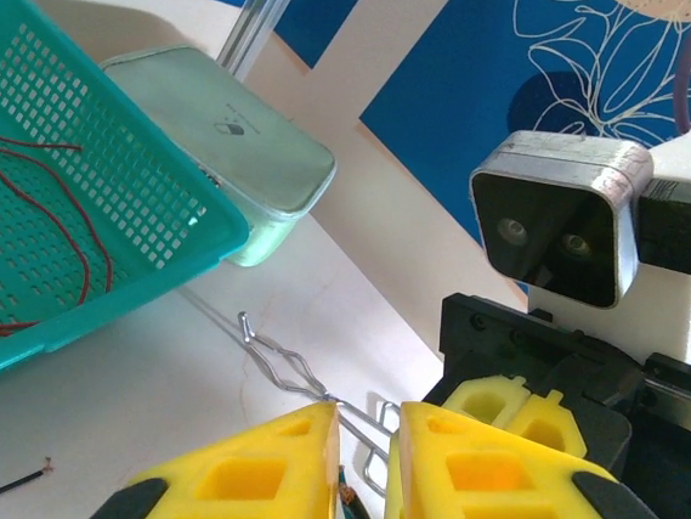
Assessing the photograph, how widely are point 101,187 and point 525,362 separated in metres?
0.424

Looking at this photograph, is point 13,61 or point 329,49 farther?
point 329,49

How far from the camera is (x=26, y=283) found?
374 millimetres

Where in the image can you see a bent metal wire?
(288, 371)

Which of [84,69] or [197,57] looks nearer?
[84,69]

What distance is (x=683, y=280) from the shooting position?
0.125 m

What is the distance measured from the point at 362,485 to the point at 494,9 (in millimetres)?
573

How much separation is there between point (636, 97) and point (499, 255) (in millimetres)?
522

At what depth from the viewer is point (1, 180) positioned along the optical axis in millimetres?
421

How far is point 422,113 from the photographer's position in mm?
666

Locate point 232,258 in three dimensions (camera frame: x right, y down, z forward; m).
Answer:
(-0.123, -0.001, 0.527)

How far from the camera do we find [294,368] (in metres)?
0.484

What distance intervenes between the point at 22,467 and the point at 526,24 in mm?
656

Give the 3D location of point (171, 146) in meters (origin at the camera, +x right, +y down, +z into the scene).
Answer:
(-0.154, -0.100, 0.426)

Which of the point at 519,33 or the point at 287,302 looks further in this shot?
the point at 519,33

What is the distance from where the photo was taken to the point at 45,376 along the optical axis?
34.2 cm

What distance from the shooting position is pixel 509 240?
137mm

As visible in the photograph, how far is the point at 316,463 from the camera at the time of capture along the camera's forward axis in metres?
0.069
